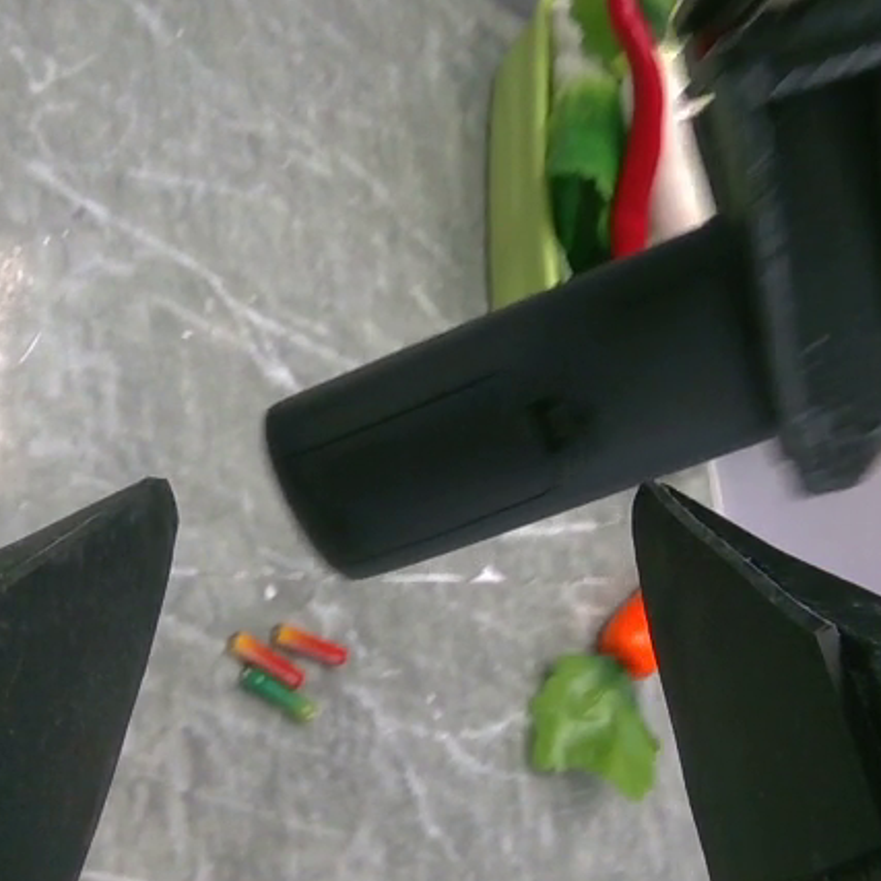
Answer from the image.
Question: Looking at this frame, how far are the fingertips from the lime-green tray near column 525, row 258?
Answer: Estimated at 0.430 m.

